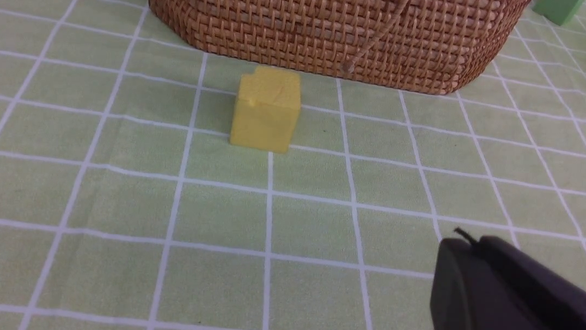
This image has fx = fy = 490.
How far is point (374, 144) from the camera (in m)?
0.315
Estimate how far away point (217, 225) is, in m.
0.234
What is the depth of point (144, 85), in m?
0.291
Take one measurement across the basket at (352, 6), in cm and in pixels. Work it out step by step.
Actual size ≈ 24.8 cm
Edges: (161, 20), (518, 20)
Apparent size = 518 − 161 = 357 px
